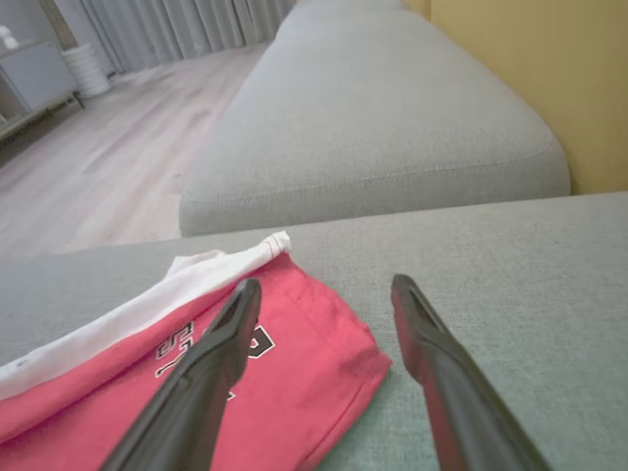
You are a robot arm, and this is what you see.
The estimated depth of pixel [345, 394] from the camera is 6.0 inches.
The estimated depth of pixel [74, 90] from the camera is 98.5 inches.
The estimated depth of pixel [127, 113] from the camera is 87.9 inches.
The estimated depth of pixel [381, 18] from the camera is 41.3 inches.
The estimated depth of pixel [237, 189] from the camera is 18.0 inches.
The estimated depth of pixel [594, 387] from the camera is 5.7 inches.
